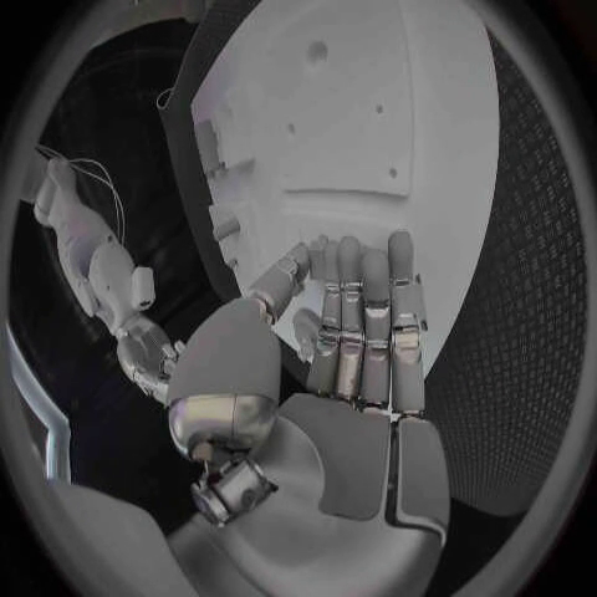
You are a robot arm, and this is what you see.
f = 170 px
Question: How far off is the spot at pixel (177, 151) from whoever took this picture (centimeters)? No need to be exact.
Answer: 34 centimeters

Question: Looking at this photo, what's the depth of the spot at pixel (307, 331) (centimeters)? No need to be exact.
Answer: 21 centimeters

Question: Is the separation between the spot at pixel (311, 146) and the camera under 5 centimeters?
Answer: No

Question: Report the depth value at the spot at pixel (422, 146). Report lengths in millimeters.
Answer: 64 millimeters

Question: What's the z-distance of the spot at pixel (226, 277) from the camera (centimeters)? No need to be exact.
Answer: 43 centimeters

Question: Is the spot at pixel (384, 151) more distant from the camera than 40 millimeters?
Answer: Yes

